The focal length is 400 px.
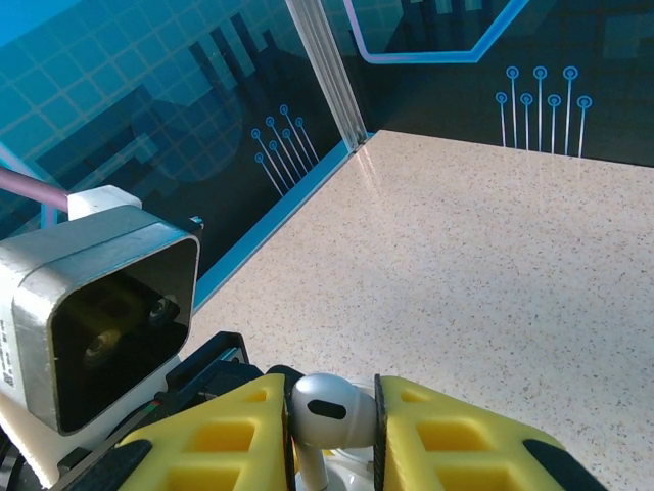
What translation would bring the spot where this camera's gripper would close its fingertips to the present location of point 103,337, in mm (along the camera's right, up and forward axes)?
(-58, 13, 7)

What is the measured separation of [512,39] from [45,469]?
0.615 metres

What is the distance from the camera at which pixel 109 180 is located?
57.5 centimetres

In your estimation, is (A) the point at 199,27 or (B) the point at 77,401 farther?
(A) the point at 199,27

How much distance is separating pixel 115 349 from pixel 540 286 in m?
0.461

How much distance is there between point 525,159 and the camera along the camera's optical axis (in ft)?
1.974

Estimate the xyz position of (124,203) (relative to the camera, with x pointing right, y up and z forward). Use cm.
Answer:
(-6.3, 1.4, 12.3)

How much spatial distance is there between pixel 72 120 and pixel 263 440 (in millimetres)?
599

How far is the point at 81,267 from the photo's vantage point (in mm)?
80

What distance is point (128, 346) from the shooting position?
10.9 cm

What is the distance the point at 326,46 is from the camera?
0.727 metres

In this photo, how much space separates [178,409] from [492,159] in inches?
24.47

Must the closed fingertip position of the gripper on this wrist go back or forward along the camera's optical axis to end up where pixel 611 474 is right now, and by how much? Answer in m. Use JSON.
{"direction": "forward", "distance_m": 0.230}

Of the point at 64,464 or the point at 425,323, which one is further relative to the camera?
the point at 425,323

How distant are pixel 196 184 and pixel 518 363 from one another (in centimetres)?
53.9

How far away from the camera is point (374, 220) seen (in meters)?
0.637

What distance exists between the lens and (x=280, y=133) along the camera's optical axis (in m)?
0.751

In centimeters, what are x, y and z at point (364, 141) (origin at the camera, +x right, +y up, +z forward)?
(7.6, 22.8, 84.7)

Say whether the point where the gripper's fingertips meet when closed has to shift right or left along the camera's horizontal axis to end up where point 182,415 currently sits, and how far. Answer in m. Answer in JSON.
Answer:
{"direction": "left", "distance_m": 0.027}

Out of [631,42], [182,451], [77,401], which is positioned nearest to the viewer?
[182,451]

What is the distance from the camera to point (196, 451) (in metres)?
0.067

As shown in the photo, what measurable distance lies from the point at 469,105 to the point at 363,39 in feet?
0.711

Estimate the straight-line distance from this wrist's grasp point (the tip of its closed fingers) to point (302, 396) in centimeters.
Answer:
1.5

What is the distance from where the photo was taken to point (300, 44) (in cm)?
72.2

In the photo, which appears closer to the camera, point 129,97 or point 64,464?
point 64,464

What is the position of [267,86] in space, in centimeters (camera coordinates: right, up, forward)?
(-10.8, 28.7, 70.2)

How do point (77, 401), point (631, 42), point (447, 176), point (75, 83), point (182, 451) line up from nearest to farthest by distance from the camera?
point (182, 451) < point (77, 401) < point (631, 42) < point (75, 83) < point (447, 176)
